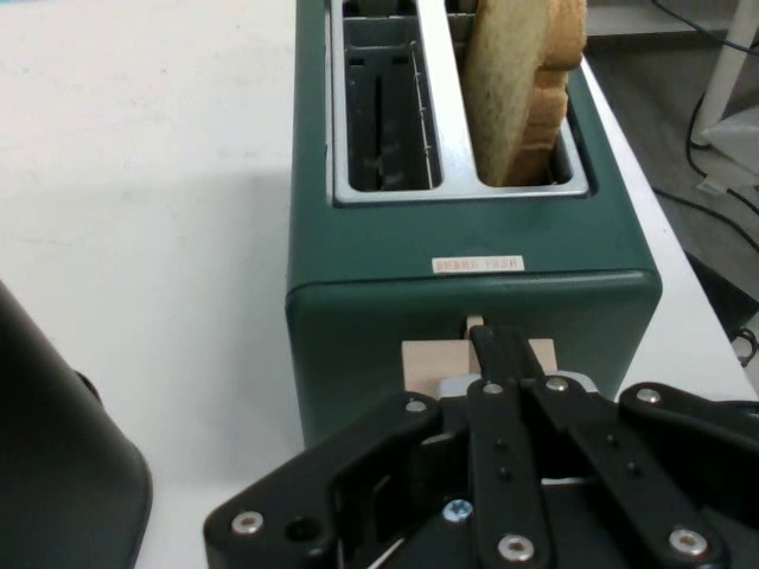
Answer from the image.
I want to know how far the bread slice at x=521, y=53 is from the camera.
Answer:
288 mm.
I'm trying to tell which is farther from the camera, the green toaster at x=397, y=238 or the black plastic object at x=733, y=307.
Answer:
The black plastic object.
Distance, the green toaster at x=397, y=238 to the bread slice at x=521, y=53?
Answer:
99 mm.
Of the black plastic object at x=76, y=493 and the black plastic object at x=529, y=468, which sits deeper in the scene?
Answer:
The black plastic object at x=76, y=493.
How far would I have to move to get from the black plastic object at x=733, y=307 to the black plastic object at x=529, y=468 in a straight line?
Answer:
1047 mm.
